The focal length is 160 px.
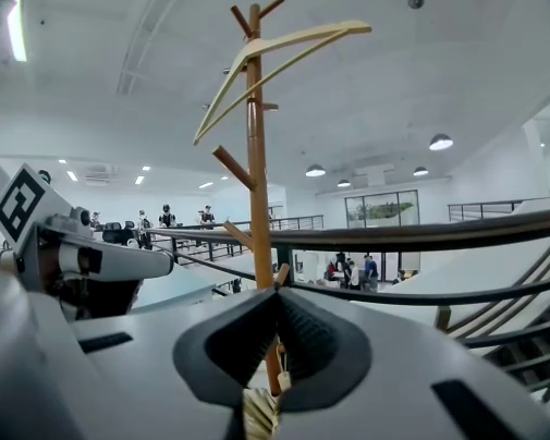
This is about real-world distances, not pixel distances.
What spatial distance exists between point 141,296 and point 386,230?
1.027 meters

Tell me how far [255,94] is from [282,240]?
519 mm

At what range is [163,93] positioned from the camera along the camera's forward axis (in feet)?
6.643

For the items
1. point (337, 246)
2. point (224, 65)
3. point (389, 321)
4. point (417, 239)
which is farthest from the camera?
point (224, 65)

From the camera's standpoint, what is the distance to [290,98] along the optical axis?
8.730 feet

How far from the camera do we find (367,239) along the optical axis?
1.518ft

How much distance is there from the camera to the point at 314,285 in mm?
633

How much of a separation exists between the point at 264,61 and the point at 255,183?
9.376 feet

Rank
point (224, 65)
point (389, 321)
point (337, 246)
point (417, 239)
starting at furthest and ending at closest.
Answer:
point (224, 65) > point (337, 246) > point (417, 239) > point (389, 321)

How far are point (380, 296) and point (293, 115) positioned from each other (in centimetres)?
365.4

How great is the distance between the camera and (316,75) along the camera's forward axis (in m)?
2.126

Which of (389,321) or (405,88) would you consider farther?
(405,88)

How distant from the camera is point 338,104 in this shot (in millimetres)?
2733

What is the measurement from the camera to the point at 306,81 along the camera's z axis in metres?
2.251

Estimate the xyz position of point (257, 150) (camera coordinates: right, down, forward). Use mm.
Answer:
(-31, -122, 273)

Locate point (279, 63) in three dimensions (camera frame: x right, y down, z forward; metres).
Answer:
(0.054, -2.431, 1.926)

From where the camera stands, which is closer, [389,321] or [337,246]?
[389,321]

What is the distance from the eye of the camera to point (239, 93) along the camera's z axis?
240.9 centimetres

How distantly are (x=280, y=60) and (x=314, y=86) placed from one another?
2.637ft

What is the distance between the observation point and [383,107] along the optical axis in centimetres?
260.7

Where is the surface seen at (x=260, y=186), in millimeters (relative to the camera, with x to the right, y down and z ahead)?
(-25, -57, 278)

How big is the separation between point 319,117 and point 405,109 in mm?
1955
